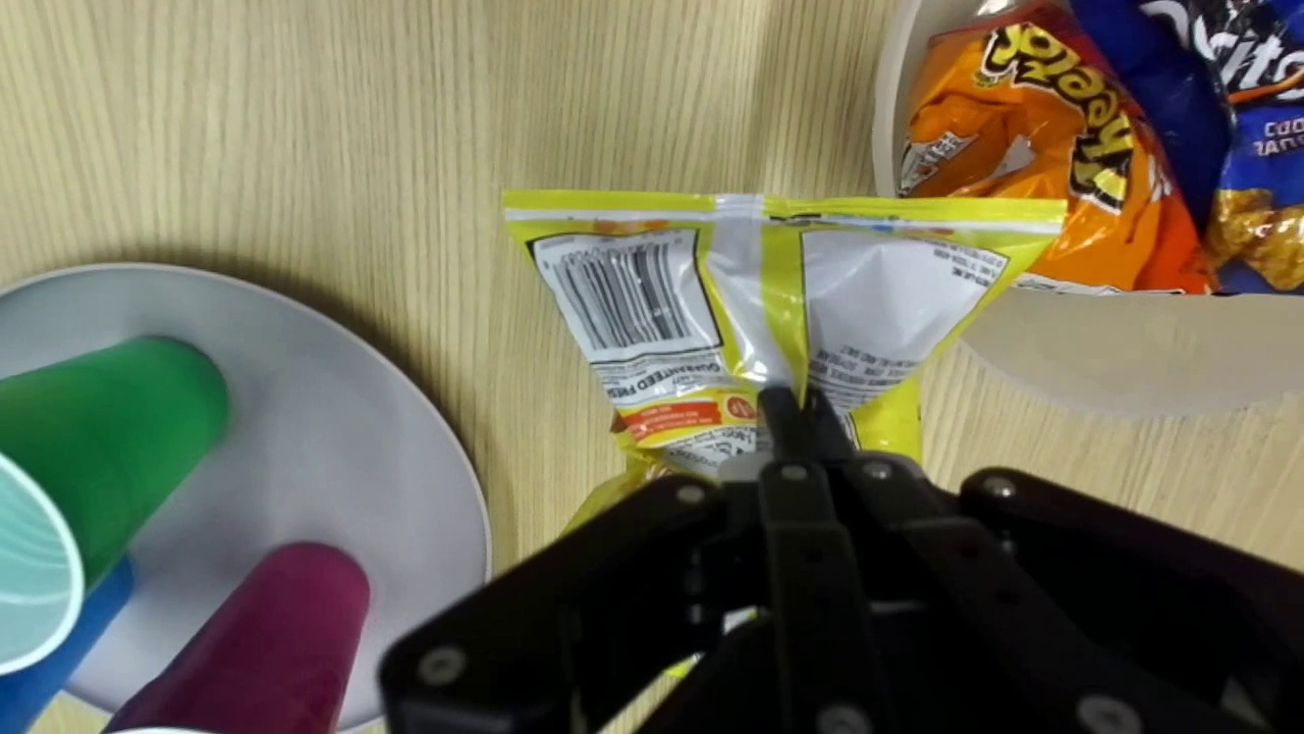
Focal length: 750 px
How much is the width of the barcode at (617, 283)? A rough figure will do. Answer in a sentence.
To grasp the barcode at (617, 283), the gripper must open about 23 millimeters.
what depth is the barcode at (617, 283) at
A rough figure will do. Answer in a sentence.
The camera's distance to the barcode at (617, 283) comes out to 159 millimeters.
